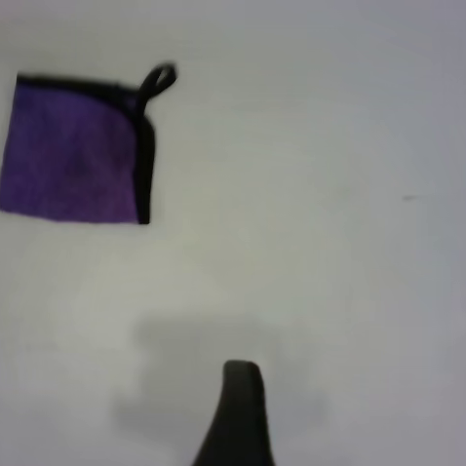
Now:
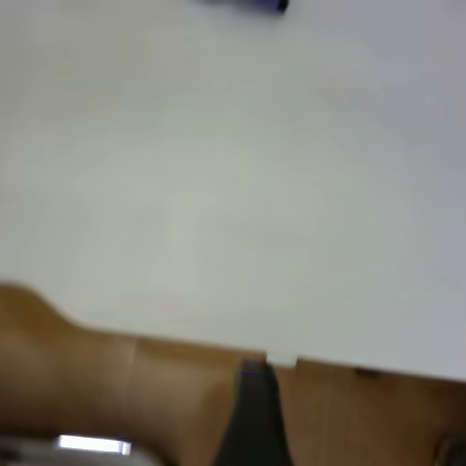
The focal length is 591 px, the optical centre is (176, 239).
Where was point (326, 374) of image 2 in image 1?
out of view
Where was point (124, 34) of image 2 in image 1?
[21, 222]
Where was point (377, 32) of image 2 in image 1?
[267, 217]
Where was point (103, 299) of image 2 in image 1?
out of view
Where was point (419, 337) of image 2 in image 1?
out of view
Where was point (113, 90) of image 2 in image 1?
[10, 280]
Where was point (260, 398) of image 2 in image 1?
on the gripper
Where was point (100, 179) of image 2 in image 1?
out of view
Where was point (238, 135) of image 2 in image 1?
[137, 324]
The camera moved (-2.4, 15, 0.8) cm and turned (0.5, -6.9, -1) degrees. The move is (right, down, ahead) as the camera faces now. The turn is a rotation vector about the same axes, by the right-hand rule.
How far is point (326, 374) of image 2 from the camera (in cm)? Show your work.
Same point in image 1: out of view, so can't triangulate
Depth by eye: about 44.0 cm
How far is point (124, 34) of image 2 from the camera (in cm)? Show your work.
Same point in image 1: (21, 222)
Lens distortion: small
Without the rotation = (21, 222) rotated by (-0.5, 6.9, 1) degrees = (95, 225)
Shift in y = 225 - 34 = 191 px
Pixels from centre = 225 - 239 = -14 px
Depth = (focal length * move down - pixels from centre * move ahead) / shift = (591 * 15 - (-14) * 0.8) / 191 = (8865 - (-11.2)) / 191 = 8876.2 / 191 = 46.5 cm
